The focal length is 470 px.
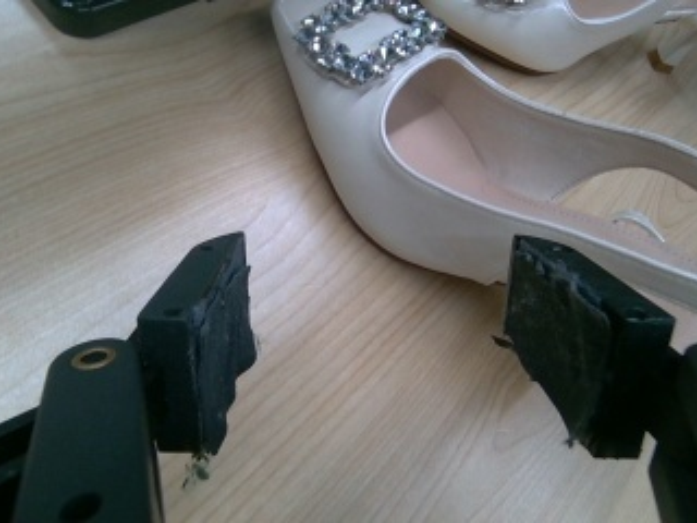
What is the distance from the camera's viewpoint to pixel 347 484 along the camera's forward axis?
0.520 ft

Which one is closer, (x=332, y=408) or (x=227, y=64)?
(x=332, y=408)

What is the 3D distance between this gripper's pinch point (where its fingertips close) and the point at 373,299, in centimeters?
7.7

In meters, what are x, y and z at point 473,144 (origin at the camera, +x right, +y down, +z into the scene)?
(0.056, -0.053, 0.215)

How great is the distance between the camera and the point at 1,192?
152mm

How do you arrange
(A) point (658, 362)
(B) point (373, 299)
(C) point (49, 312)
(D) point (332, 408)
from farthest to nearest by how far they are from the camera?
(B) point (373, 299) > (D) point (332, 408) > (C) point (49, 312) > (A) point (658, 362)

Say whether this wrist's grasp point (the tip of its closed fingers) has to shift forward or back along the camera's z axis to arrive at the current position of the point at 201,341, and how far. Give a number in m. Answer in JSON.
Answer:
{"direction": "back", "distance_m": 0.039}

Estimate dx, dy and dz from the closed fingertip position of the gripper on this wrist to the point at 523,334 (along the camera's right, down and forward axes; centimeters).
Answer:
(3.1, 1.3, -1.1)

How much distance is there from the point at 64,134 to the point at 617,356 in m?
0.182

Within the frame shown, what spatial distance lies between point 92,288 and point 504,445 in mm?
161

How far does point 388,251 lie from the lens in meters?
0.190

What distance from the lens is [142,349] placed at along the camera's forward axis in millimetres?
71

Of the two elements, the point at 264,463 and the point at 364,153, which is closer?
the point at 264,463

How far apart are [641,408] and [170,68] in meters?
0.196

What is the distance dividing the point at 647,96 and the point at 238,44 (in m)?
0.265

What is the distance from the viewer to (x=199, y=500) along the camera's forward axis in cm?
14.1

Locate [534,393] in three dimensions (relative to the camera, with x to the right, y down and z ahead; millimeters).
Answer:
(77, 55, 199)

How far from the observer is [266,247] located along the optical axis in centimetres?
17.9

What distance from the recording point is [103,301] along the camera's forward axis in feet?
0.496

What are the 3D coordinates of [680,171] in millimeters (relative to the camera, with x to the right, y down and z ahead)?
(108, -29, 156)

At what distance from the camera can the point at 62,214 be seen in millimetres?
156

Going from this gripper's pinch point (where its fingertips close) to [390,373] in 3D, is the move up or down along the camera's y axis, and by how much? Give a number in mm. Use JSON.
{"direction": "down", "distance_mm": 40}

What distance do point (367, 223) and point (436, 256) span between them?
0.030 m

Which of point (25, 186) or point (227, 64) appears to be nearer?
point (25, 186)

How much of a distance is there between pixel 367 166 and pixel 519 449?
12.5 centimetres

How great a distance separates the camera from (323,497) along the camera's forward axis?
154 mm

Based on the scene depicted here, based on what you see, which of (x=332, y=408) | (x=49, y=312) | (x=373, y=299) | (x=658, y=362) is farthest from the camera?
(x=373, y=299)
